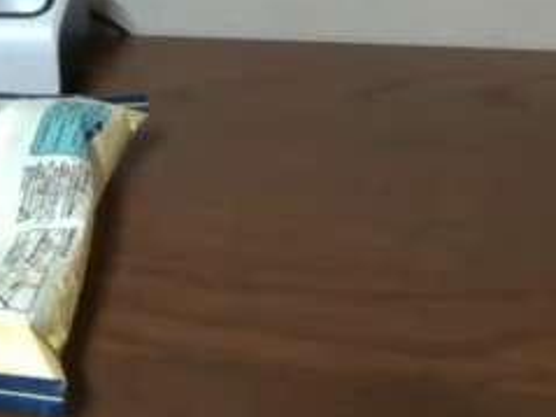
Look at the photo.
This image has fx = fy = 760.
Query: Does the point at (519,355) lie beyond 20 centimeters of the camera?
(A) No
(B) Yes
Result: (B)
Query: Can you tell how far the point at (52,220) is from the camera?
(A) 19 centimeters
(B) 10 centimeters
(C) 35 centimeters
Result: (C)
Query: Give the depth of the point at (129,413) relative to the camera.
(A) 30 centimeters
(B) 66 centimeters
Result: (A)
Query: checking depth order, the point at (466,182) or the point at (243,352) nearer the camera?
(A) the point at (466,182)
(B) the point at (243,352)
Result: (B)
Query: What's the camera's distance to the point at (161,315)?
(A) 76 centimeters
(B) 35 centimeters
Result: (B)
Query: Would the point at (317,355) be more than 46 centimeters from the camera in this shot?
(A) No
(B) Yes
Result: (A)
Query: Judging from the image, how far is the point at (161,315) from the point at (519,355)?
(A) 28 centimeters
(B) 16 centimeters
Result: (B)
